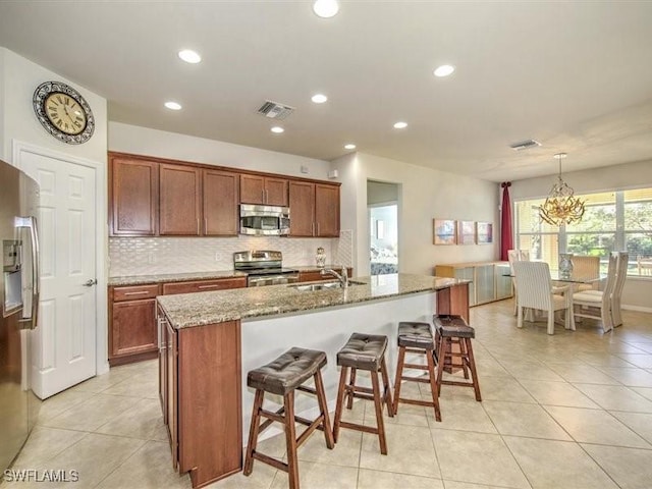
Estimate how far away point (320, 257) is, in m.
5.314
